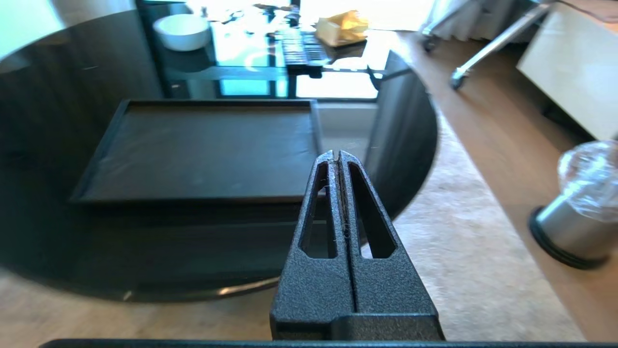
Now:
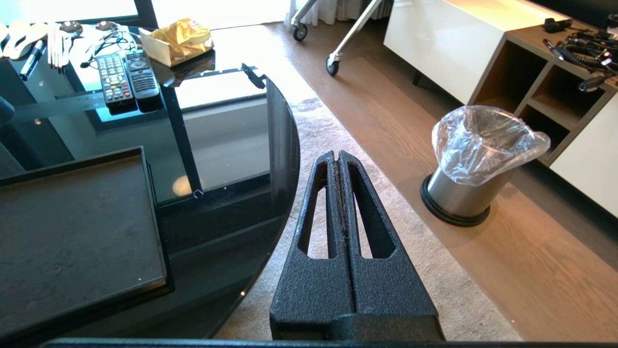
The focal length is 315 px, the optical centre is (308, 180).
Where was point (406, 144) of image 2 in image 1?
[521, 170]
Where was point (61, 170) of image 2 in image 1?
[253, 104]
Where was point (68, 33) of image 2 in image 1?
[261, 9]
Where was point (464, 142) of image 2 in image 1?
[600, 175]
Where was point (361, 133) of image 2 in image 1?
[475, 149]
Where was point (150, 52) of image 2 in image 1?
[320, 33]
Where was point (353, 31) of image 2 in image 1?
[489, 50]
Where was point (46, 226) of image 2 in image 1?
[243, 139]
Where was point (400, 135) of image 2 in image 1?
[517, 160]
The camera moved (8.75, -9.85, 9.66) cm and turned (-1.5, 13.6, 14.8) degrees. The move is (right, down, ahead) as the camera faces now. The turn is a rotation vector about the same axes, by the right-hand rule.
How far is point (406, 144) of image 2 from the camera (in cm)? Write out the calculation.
Same point in image 1: (521, 170)
Lens distortion: small
Without the rotation = (521, 170) rotated by (1.5, -13.6, -14.8) degrees = (418, 124)
Shift in y = 124 − 144 = -20 px
Pixels from centre = 124 − 180 = -56 px
Depth = (focal length × move down − pixels from centre × move ahead) / shift = (315 × (-9.85) − (-56) × 9.66) / (-20) = (-3102.75 − (-540.96)) / (-20) = -2561.79 / (-20) = 128.1 cm
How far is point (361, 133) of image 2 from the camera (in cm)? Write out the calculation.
Same point in image 1: (475, 149)
Lens distortion: small
Without the rotation = (475, 149) rotated by (1.5, -13.6, -14.8) degrees = (377, 114)
Shift in y = 114 − 133 = -19 px
Pixels from centre = 114 − 180 = -66 px
Depth = (focal length × move down − pixels from centre × move ahead) / shift = (315 × (-9.85) − (-66) × 9.66) / (-19) = (-3102.75 − (-637.56)) / (-19) = -2465.19 / (-19) = 129.7 cm
